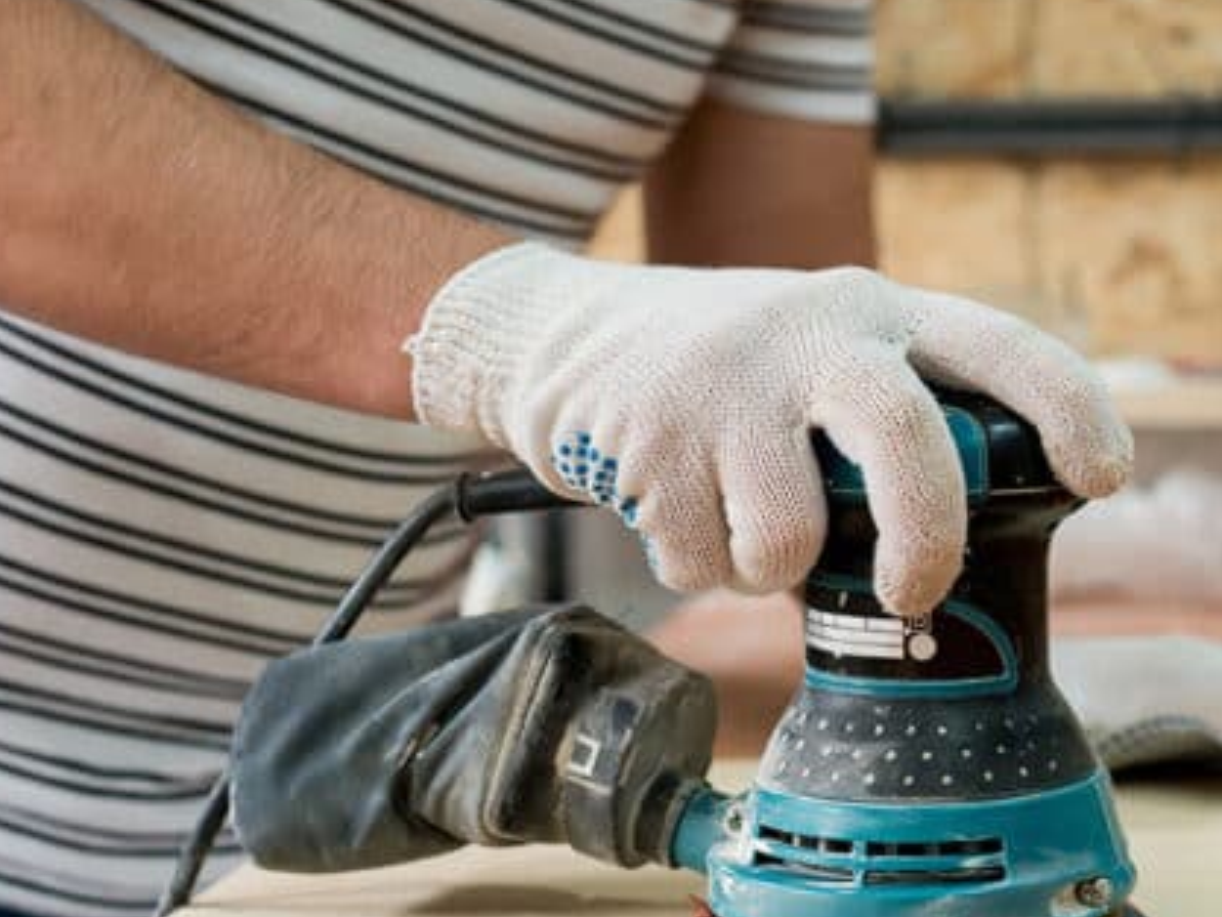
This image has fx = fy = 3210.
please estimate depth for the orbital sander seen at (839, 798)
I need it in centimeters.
Roughly 85.7 cm.
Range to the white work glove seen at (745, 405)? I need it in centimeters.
Roughly 83.8 cm.
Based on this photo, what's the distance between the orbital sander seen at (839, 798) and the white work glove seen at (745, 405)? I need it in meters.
Roughly 0.108 m.
